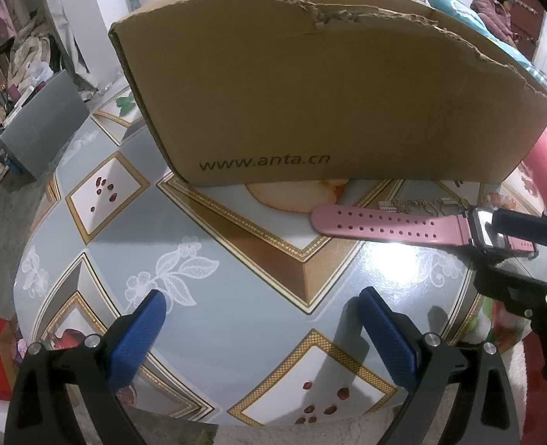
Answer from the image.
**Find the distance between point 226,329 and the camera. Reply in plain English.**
From the viewpoint of this photo, point 226,329 is 4.3 inches away.

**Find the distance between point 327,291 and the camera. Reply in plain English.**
From the viewpoint of this photo, point 327,291 is 4.7 inches away.

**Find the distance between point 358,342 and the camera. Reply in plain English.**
From the viewpoint of this photo, point 358,342 is 4.1 inches away.

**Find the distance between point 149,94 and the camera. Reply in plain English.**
From the viewpoint of this photo, point 149,94 is 3.4 inches away.

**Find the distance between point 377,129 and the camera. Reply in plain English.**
From the viewpoint of this photo, point 377,129 is 4.4 inches away.

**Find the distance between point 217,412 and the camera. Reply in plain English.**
From the viewpoint of this photo, point 217,412 is 3.7 inches away.

